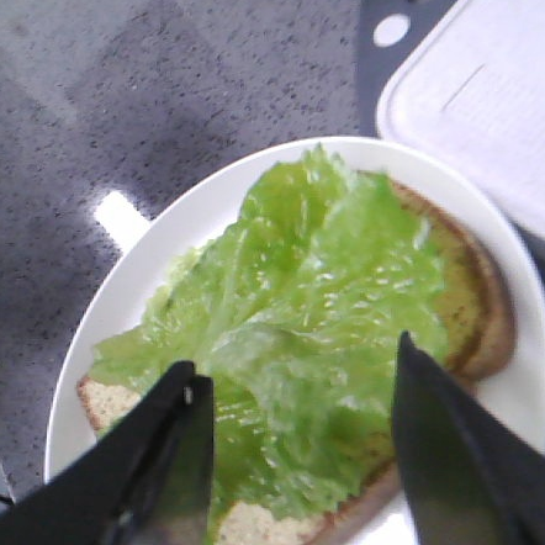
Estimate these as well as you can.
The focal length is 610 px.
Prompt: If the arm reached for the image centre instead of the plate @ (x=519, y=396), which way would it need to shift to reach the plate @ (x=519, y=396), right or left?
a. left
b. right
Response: b.

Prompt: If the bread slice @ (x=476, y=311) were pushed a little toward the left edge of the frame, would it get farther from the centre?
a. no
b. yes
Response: a.

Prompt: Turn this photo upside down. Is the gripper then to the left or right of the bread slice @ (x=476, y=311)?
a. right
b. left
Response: a.

